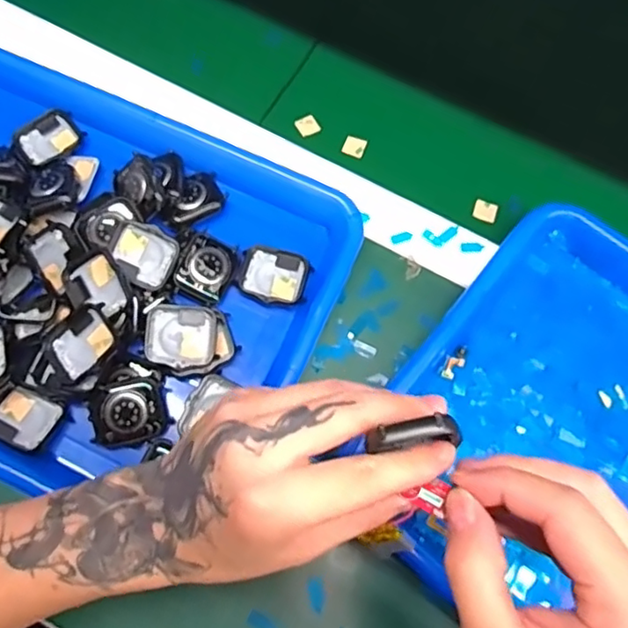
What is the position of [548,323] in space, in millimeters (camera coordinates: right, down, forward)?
(154, 5, 406)

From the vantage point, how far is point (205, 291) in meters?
0.382

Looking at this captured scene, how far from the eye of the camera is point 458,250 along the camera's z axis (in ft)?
1.384

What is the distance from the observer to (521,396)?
0.389 m

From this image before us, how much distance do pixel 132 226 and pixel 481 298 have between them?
228 mm

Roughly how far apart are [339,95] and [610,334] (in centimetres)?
26.0

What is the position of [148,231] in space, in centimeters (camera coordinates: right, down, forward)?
(-10.6, -5.3, 37.3)

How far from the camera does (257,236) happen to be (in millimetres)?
404

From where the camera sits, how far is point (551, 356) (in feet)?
1.311

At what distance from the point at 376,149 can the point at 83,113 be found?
22.1 centimetres

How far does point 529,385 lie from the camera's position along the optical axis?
0.391m

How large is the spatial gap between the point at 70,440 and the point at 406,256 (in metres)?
0.251

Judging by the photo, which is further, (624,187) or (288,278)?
(624,187)

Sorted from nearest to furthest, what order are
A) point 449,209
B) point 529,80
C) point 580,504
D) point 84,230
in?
1. point 580,504
2. point 84,230
3. point 449,209
4. point 529,80

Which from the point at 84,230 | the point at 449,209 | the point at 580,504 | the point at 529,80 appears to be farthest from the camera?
the point at 529,80

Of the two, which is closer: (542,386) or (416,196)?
(542,386)

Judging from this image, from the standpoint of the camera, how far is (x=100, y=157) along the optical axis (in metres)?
0.410

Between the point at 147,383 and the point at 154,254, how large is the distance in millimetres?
83

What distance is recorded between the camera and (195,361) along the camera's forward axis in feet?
1.204

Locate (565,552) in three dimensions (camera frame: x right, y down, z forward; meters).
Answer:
(0.088, 0.083, 0.223)

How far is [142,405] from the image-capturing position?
0.353m

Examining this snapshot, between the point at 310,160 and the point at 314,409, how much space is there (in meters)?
0.250

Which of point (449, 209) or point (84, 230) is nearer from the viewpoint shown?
point (84, 230)
